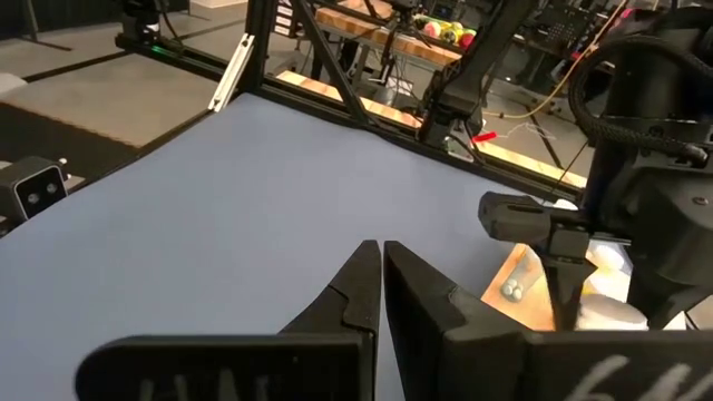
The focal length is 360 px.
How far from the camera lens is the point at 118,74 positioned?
2.602 metres

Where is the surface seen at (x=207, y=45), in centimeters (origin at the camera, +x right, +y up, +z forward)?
(-123.5, 138.9, 314.6)

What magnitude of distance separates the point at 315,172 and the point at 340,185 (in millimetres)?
44

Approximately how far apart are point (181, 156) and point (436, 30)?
4.217ft

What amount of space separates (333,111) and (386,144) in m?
0.117

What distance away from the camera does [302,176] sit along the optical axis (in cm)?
51.8

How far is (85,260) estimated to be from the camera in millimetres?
326

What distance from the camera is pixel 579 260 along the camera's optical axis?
0.223 metres

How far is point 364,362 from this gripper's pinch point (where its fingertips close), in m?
0.076

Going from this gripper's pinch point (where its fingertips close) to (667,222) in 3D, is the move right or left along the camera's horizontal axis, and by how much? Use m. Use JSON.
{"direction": "right", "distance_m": 0.155}

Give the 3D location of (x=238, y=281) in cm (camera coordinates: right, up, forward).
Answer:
(-10.7, -7.6, 35.1)

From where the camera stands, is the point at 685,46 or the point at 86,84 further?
the point at 86,84

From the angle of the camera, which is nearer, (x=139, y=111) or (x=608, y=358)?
(x=608, y=358)

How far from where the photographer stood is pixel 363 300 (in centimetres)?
6.8

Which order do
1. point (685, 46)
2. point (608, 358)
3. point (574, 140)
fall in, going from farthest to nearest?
point (574, 140) > point (685, 46) > point (608, 358)

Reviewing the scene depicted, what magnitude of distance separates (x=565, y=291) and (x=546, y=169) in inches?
23.62

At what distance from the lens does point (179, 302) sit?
317 millimetres

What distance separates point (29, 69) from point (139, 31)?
7.935 ft

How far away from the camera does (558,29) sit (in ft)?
10.398

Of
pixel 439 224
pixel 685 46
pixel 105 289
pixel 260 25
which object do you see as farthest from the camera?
pixel 260 25

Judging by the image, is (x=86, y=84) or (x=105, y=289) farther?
(x=86, y=84)

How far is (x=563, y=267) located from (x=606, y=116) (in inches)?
3.74

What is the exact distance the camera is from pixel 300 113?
685 millimetres

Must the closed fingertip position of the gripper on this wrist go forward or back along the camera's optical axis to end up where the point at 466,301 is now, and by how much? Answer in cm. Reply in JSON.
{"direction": "back", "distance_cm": 4.1}

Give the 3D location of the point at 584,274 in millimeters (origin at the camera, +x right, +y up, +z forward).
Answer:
(147, -44, 223)

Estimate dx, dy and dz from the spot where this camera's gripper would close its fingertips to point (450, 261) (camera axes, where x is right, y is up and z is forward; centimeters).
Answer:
(11.8, -5.5, 34.5)

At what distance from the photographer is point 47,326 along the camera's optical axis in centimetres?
27.3
